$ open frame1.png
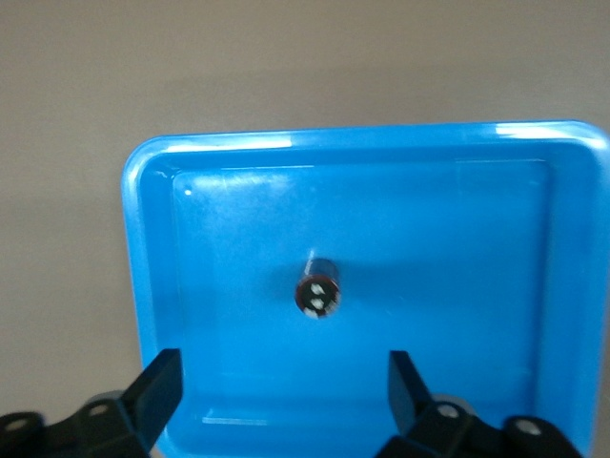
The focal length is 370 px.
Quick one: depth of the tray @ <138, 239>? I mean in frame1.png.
265 mm

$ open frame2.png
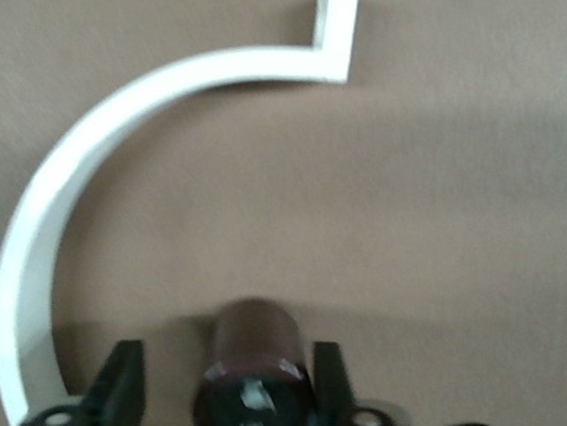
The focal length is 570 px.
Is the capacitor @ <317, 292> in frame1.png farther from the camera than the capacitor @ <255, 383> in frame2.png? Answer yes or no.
Yes

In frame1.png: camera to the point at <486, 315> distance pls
287 mm

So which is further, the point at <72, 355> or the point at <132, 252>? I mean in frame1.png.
The point at <72, 355>

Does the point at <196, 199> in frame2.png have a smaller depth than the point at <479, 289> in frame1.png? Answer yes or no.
Yes

